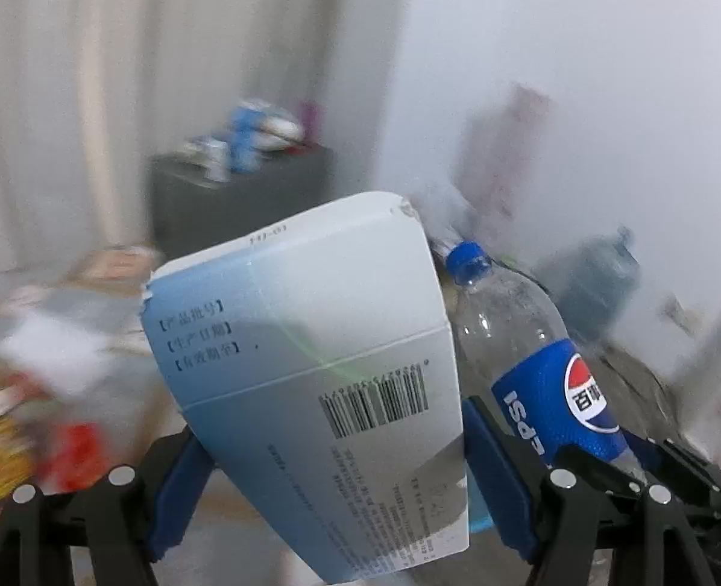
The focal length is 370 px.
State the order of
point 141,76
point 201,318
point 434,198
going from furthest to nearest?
point 434,198 → point 141,76 → point 201,318

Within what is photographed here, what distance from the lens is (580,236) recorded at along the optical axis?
1.242 m

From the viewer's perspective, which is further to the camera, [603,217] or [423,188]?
[423,188]

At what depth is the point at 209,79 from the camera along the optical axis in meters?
0.953

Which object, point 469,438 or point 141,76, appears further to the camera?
point 141,76

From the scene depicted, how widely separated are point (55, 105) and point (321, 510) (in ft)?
3.506

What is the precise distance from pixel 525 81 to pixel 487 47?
208mm

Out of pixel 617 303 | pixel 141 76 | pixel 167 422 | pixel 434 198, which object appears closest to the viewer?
pixel 167 422

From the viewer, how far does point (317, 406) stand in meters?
0.087

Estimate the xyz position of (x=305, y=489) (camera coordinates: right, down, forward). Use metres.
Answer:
(-0.016, 0.058, 0.098)

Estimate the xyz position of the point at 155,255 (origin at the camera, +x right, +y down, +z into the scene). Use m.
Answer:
(-0.275, -0.054, 0.447)

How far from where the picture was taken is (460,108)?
1319mm

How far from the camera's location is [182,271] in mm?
74

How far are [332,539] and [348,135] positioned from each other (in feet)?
4.193

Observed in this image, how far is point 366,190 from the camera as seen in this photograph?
1.270 m

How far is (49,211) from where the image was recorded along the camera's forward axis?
0.754m

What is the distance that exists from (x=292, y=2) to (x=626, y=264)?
1.456 meters

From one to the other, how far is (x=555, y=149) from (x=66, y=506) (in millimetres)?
1492

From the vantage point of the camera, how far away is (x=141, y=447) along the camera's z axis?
9.72 inches

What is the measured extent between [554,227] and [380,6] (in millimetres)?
1015

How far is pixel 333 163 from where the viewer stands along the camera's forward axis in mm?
1293

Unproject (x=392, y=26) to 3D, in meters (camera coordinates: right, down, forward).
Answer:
(0.113, -0.829, 0.934)

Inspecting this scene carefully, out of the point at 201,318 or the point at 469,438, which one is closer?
the point at 201,318
